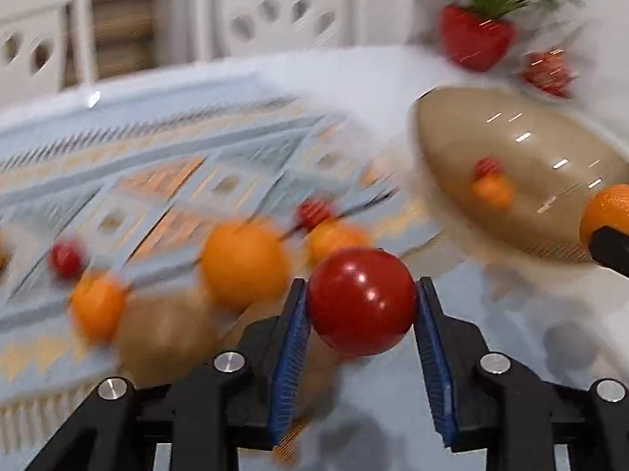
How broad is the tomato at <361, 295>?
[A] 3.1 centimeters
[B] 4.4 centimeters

[A] 3.1 centimeters

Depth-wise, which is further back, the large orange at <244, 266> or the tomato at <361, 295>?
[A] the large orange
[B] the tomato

[A] the large orange

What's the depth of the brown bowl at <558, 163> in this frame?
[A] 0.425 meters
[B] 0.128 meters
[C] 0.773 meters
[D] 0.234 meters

[A] 0.425 meters

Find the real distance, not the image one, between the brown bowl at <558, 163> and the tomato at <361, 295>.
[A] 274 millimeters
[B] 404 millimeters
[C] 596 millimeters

[B] 404 millimeters

